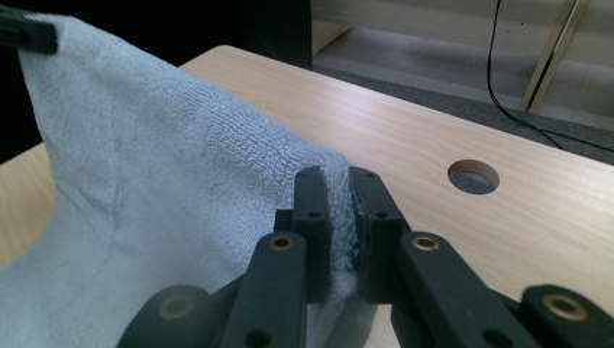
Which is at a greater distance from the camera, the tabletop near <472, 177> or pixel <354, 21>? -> Pixel <354, 21>
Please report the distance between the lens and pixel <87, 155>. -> About 25.4 centimeters
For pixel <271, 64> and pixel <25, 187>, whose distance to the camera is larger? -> Pixel <271, 64>
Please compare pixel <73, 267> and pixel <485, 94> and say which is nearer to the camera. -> Pixel <73, 267>
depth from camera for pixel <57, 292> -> About 28.3 centimeters
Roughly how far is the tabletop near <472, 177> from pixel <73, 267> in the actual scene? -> About 40.5 centimeters
